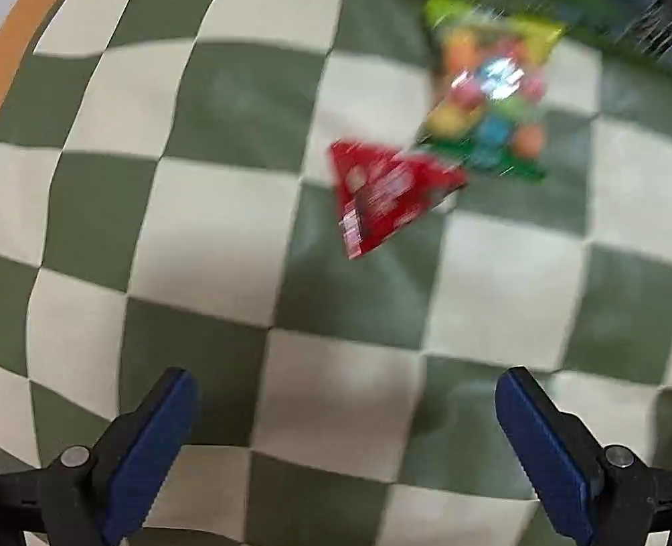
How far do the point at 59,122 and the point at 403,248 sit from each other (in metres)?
0.236

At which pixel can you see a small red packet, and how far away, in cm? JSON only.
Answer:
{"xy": [381, 191], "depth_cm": 19.5}

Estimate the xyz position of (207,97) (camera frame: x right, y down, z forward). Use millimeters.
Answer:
(-70, -95, 203)

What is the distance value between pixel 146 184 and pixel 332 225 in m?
0.105

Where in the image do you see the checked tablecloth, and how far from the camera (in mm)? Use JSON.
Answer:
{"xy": [208, 228], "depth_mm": 202}

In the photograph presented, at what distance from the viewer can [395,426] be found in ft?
0.652

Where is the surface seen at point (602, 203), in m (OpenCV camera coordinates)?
(0.141, -0.035, 0.184)

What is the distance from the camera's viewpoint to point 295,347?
204 millimetres

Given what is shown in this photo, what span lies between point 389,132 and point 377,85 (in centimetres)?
2.7

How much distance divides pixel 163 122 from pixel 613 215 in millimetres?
251

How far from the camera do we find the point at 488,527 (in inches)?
7.32

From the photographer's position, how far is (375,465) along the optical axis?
0.198 m

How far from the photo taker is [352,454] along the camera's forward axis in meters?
0.200

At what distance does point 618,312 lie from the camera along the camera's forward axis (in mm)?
184

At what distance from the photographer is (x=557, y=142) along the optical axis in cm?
18.6

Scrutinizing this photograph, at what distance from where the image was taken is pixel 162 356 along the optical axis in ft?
0.669
